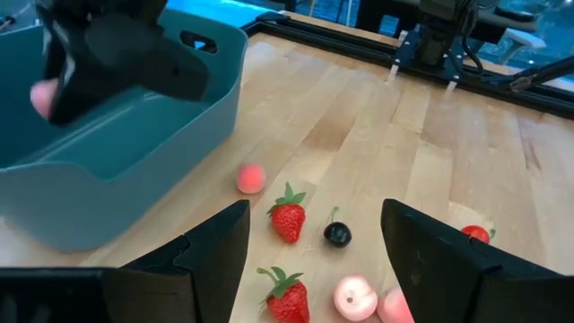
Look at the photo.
dark cherry position in the image ... x=338, y=234
depth reading for the pink ball seen at x=251, y=179 ... 11.9 inches.
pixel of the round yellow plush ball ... Round yellow plush ball not visible.
distance camera to the strawberry seen at x=287, y=218 ... 10.5 inches.
